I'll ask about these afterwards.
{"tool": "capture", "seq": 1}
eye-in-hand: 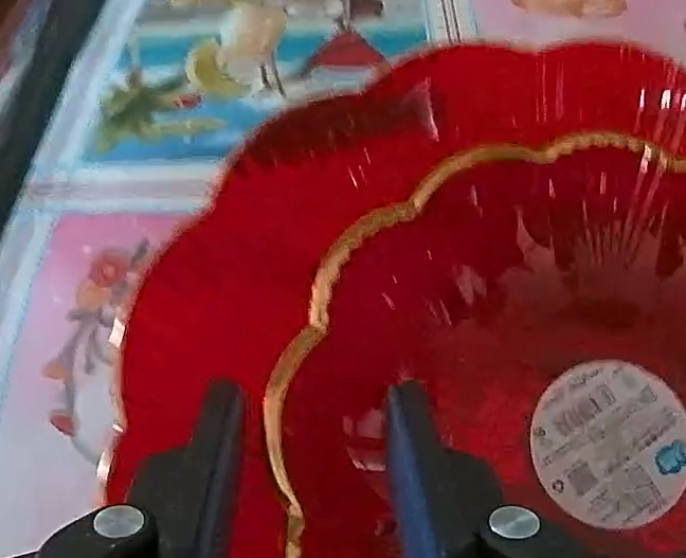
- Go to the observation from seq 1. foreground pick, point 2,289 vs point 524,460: point 524,460
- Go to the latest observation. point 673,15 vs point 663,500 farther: point 673,15
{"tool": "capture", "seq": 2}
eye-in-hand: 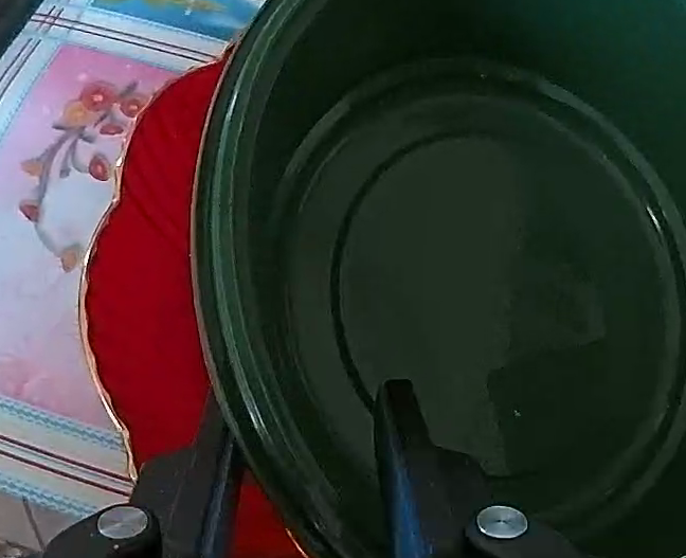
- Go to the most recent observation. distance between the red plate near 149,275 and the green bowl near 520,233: 10.0 cm
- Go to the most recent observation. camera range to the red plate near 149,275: 13.5 cm
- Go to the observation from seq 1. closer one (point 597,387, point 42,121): point 597,387
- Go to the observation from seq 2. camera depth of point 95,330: 12.4 cm
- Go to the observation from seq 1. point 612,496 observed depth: 13.5 cm
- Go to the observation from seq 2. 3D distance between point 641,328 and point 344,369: 9.3 cm
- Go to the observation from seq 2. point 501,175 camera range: 17.8 cm
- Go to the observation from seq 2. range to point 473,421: 15.5 cm
